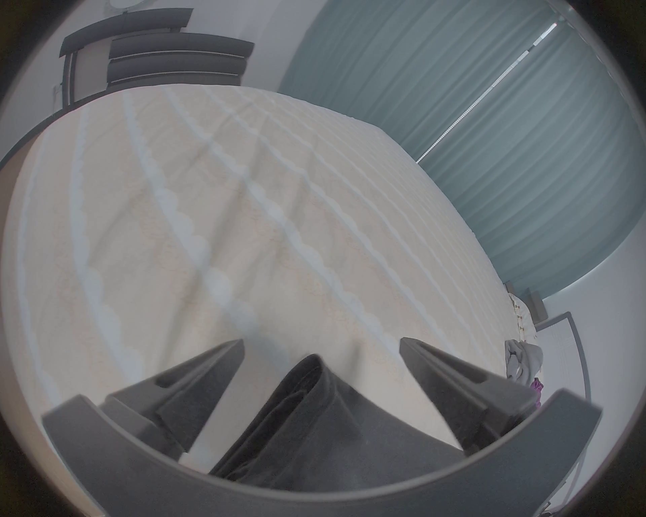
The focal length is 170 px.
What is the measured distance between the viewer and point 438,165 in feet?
3.432

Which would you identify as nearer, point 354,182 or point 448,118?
point 354,182

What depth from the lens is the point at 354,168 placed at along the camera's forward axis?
0.996 feet

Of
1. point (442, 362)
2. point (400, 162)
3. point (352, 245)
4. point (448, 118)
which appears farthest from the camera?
point (448, 118)

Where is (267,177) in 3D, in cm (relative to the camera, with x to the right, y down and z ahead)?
(-5.9, -8.8, 17.4)

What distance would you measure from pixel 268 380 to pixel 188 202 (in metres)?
0.145

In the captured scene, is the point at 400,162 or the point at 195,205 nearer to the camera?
the point at 195,205

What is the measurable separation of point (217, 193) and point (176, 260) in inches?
2.76

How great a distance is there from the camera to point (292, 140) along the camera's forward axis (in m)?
0.248

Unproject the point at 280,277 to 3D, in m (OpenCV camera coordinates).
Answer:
(-0.032, 0.014, 0.131)

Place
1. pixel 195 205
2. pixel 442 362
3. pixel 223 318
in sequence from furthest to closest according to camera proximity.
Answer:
pixel 195 205 → pixel 223 318 → pixel 442 362

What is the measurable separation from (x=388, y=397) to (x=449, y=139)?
1509mm

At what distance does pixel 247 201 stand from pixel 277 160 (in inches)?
3.64

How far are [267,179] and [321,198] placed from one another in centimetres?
6.7

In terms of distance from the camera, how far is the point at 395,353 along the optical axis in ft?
0.495

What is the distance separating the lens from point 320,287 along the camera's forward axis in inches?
5.69

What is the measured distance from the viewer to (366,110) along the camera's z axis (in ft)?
3.800

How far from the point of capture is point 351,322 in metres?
0.144

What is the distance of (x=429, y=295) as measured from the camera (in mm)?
227

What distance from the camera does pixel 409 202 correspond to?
1.206 feet

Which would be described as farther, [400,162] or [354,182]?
[400,162]

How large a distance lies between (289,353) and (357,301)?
77mm

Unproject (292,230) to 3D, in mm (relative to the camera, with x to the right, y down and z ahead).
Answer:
(-27, -26, 158)
